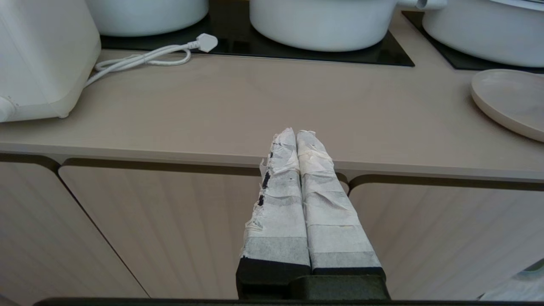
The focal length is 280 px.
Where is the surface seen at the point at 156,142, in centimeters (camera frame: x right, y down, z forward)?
(-15.3, -1.9, 36.2)

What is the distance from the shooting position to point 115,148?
35.2 cm

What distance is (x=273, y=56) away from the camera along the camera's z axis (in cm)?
54.5

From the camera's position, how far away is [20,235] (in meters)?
0.52

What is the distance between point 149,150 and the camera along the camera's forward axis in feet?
1.16

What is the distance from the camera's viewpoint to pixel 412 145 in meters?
0.38

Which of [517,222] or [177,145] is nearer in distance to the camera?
[177,145]

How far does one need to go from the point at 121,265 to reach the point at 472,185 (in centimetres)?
66.9

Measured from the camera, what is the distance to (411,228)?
1.489ft

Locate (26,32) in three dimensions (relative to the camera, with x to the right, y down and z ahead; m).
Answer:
(-0.264, -0.133, 0.294)

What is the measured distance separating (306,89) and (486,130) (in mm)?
279

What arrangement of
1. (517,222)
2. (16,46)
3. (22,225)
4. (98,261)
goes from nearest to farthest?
(16,46) < (517,222) < (22,225) < (98,261)

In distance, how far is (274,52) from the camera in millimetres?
555

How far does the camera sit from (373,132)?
39.9 cm

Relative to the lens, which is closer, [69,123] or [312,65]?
[69,123]

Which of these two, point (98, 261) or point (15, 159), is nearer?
point (15, 159)

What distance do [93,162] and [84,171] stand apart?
0.02 m

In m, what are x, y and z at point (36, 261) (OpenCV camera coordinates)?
(-0.510, 0.223, 0.594)

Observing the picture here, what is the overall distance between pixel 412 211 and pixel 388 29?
0.48 m

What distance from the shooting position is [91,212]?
455 mm

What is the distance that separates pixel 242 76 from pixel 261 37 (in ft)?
0.55

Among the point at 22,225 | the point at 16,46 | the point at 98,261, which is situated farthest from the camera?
the point at 98,261

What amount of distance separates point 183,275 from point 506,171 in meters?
0.62
